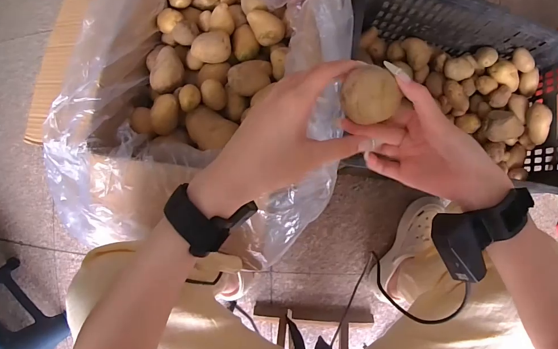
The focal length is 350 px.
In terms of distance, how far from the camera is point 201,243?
248 millimetres

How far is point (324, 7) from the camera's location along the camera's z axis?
17.98 inches

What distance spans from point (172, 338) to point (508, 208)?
338mm

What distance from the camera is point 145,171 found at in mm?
448

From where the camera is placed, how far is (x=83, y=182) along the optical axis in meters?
0.505

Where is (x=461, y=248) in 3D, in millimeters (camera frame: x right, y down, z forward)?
(147, 60, 253)

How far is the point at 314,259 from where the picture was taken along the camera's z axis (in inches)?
30.12

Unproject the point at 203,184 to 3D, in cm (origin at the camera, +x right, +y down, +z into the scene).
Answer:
(-5.5, 0.7, 25.1)

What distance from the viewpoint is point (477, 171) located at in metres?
0.257

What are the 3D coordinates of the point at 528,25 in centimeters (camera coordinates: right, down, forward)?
(46.7, -30.2, 50.7)

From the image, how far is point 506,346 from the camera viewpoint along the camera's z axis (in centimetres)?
29.8

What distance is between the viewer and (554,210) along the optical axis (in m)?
0.753

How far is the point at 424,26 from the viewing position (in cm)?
63.5
